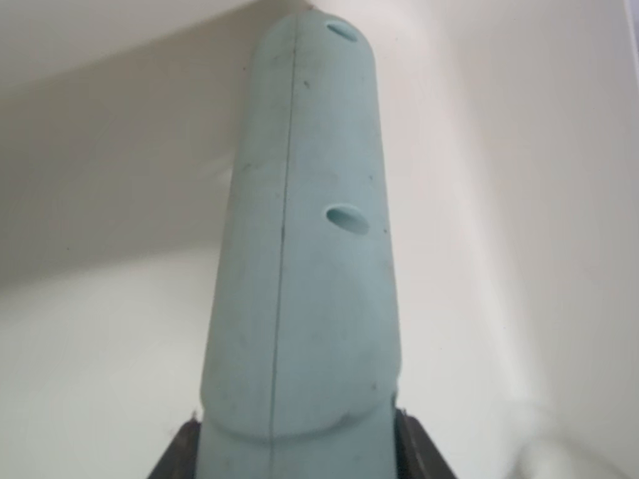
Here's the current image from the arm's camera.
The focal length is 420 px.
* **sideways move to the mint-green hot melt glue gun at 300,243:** right: 0.3 cm
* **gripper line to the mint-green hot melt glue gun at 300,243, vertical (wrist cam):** up: 4.2 cm
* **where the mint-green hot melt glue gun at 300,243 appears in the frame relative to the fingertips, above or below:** above
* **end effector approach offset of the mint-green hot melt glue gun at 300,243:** 0.8 cm
